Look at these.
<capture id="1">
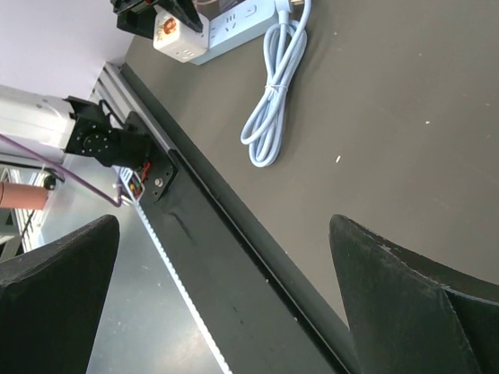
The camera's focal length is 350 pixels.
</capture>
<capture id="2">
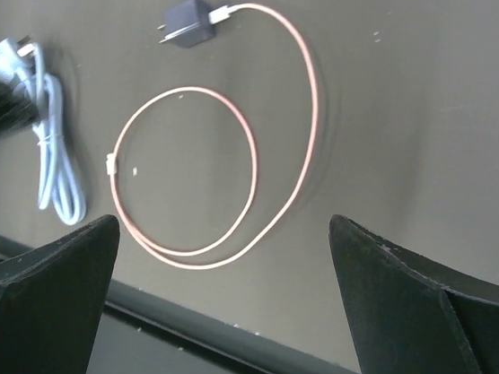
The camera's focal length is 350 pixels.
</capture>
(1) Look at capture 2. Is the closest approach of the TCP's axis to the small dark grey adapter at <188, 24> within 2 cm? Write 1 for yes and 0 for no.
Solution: 0
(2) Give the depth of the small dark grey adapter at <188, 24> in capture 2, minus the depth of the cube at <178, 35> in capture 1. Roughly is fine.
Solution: -17 cm
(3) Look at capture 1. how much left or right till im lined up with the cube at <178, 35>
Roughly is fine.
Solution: left 7 cm
